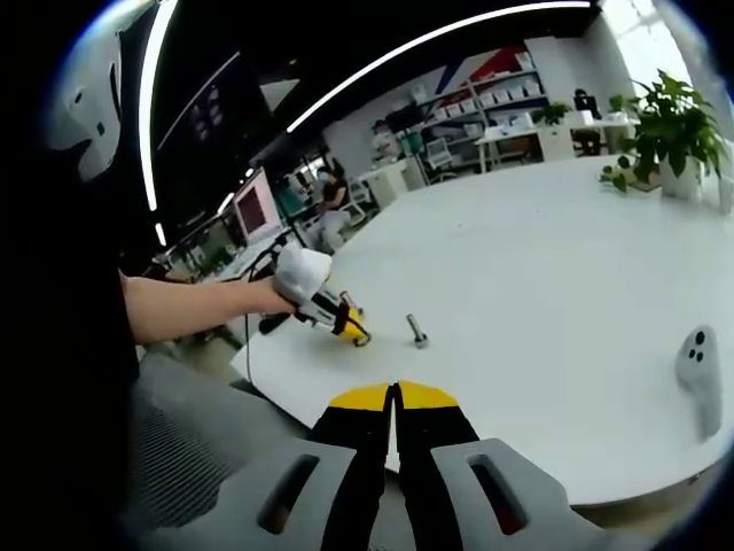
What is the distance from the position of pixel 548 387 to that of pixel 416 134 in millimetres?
4274

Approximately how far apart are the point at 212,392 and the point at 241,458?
12.3 cm

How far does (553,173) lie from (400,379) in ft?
2.965

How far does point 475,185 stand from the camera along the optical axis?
3.056 ft

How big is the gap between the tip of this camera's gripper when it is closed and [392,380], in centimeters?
21.2

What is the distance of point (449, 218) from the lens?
73.0cm

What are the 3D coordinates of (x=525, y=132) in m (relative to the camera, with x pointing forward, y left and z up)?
(2.206, -1.722, 1.717)

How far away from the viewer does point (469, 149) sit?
4.656 metres

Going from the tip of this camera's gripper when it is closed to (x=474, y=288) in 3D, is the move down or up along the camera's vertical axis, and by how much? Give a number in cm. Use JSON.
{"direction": "up", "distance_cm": 2.9}

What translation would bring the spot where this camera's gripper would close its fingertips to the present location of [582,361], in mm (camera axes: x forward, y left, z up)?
(72, -221, -47)

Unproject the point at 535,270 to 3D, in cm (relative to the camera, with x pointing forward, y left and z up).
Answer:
(36.7, -26.4, 0.6)

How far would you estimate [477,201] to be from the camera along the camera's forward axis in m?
0.761

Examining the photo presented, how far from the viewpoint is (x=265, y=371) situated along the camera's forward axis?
0.455 metres

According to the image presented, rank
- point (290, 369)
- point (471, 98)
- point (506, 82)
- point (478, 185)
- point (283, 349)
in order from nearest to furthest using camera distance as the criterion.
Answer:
1. point (290, 369)
2. point (283, 349)
3. point (478, 185)
4. point (506, 82)
5. point (471, 98)

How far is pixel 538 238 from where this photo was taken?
0.436 m

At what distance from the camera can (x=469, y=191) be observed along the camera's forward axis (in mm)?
894

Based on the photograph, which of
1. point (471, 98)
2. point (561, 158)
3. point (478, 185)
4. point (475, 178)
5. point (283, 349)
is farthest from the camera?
point (471, 98)

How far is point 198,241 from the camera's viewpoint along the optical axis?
4049mm

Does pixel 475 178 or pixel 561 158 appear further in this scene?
pixel 561 158

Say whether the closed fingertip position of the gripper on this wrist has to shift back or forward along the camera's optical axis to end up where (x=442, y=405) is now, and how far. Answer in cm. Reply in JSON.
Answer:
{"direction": "back", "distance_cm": 4.5}

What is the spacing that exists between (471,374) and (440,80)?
19.685 feet

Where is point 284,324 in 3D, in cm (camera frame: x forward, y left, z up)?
(60.5, 26.8, -13.6)

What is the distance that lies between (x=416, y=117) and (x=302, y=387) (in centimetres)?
425.3

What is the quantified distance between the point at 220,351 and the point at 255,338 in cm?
264.4

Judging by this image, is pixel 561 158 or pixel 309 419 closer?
pixel 309 419

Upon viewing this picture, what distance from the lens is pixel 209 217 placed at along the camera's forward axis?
416.9 centimetres

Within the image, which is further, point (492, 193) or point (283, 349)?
point (492, 193)
